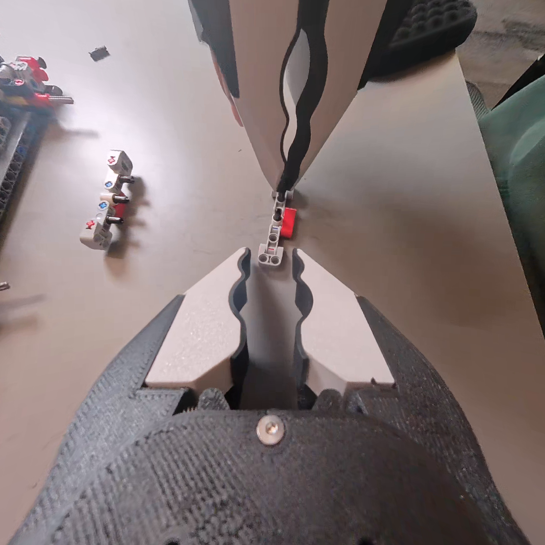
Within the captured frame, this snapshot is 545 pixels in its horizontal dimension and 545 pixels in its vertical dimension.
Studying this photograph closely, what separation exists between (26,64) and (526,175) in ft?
1.29

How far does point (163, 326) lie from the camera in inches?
3.14

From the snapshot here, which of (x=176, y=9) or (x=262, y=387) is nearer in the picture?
(x=262, y=387)

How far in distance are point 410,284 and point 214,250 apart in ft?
0.45

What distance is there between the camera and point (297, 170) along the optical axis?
139mm

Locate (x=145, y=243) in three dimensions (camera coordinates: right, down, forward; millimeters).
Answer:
(-88, -20, 159)

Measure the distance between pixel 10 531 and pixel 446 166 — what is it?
0.36 m

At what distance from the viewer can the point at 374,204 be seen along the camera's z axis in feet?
0.59

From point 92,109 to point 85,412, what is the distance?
0.24 meters

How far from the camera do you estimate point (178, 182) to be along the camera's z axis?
0.579ft

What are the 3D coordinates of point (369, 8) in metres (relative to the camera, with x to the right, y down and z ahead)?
(0.037, -0.102, 0.089)

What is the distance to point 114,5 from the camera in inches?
9.44

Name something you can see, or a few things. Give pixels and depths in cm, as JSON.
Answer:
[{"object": "red block", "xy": [288, 222], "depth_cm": 16.3}, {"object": "pale table", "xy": [176, 87], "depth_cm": 20.8}, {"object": "small grey beam", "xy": [272, 233], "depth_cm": 16.2}]

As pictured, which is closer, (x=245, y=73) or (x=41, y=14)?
(x=245, y=73)

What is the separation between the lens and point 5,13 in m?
0.23

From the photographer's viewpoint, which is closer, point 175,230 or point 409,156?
point 175,230

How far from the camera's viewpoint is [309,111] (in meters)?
0.12

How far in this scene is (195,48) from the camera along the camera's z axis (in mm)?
226
